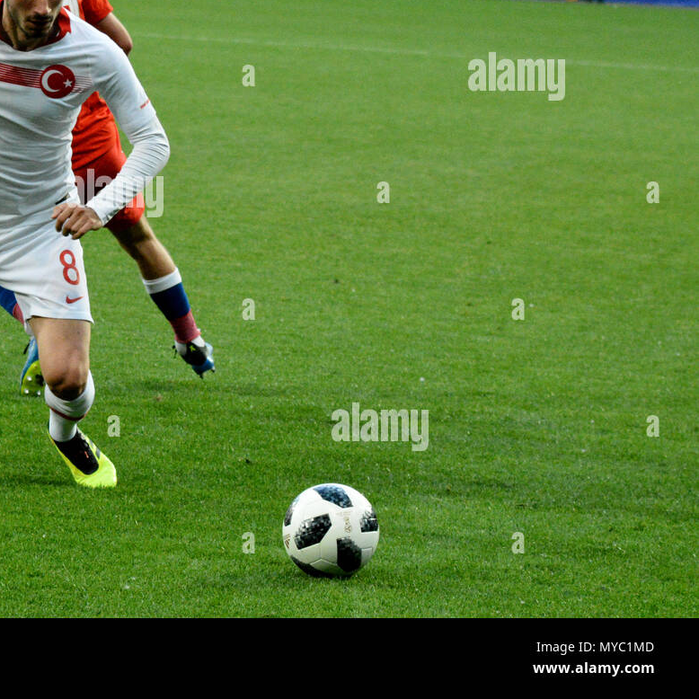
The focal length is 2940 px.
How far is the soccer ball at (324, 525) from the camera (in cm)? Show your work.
Edges: (282, 532), (379, 532)
Real span ≈ 29.6 cm
Span in the image = 379 − 282 = 97 px
Distance from the camera = focal length × real span ÷ span in the image = 2940 × 29.6 ÷ 97 = 897.2 cm
